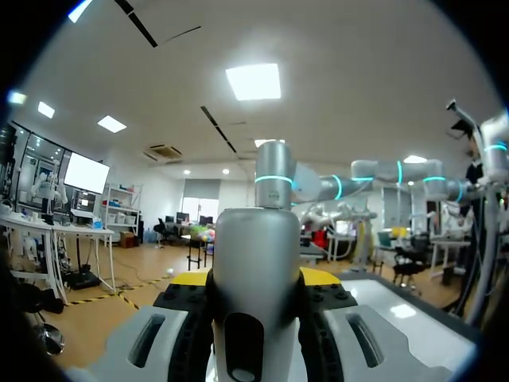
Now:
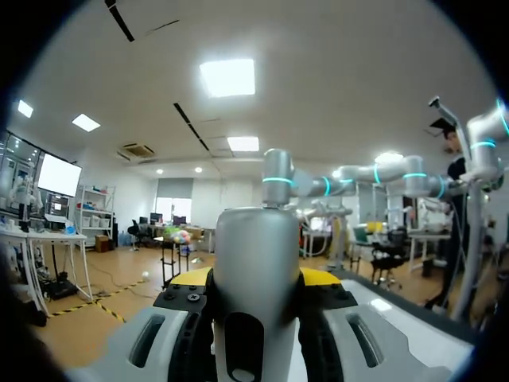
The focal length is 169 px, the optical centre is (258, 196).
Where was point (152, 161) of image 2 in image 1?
[179, 161]
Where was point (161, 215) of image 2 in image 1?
[187, 214]
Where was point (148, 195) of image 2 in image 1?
[174, 195]
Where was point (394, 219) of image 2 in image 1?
[418, 224]
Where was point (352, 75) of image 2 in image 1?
[374, 77]
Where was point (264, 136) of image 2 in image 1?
[290, 139]
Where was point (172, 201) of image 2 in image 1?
[199, 201]
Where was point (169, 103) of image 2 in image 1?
[195, 107]
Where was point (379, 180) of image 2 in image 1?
[402, 183]
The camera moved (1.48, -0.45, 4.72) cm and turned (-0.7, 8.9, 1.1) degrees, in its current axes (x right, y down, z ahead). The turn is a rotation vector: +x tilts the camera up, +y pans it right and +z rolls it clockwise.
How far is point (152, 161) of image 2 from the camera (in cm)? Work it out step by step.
In image 1: (179, 161)
Lens distortion: too large to triangulate
Estimated depth ~ 407.3 cm
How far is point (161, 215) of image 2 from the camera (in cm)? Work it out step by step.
In image 1: (187, 214)
Lens distortion: too large to triangulate
Estimated depth ~ 528.7 cm
